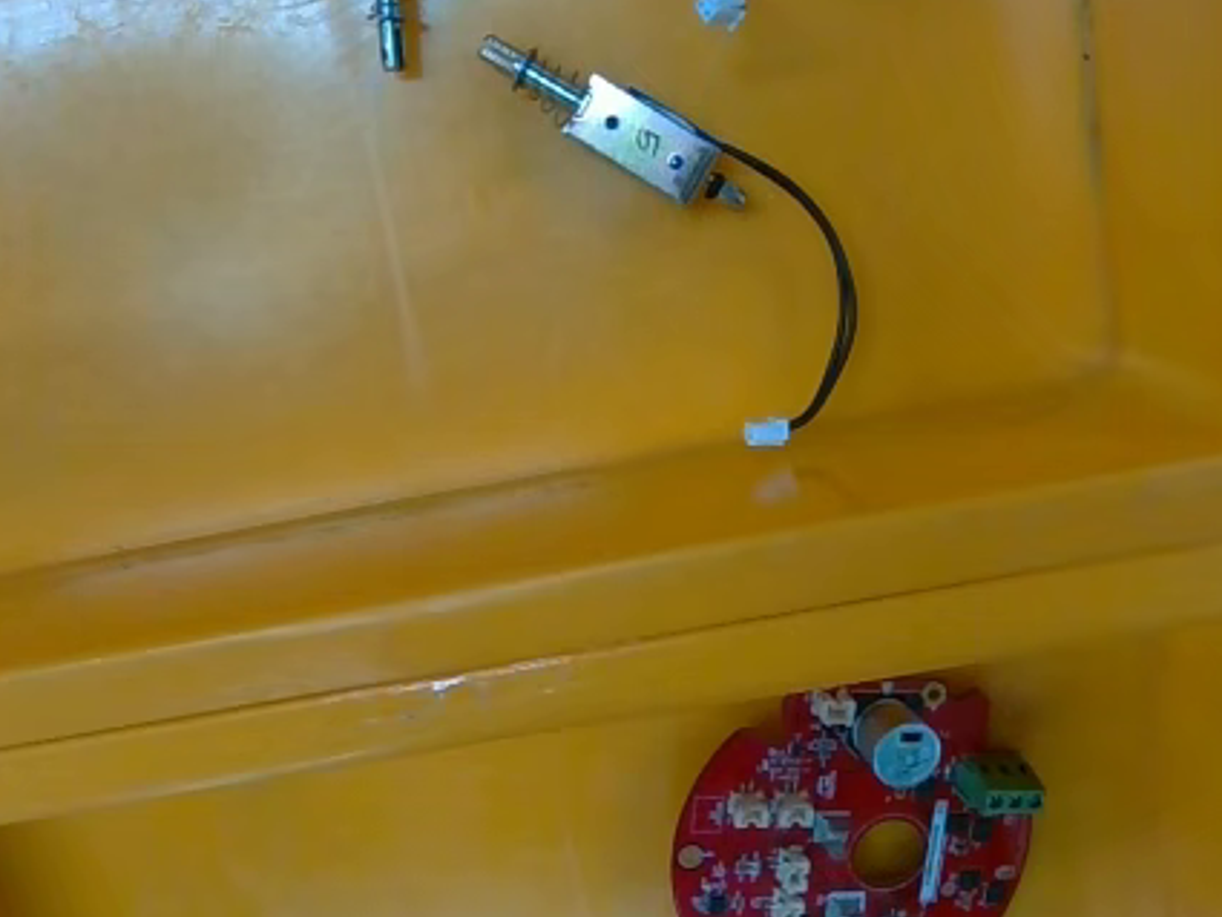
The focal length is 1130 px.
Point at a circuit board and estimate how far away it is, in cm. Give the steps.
Pixel: (766, 855)
Edge pixels: (679, 908), (965, 803)
Apparent size = sqrt((965 - 679)^2 + (908 - 803)^2) = 305 px
Real size: about 7.5 cm
Distance = focal length * real size / apparent size = 1130 * 7.5 / 305 = 27.8 cm
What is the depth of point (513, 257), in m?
0.247
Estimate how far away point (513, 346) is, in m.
0.253
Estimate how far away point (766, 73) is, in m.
0.235
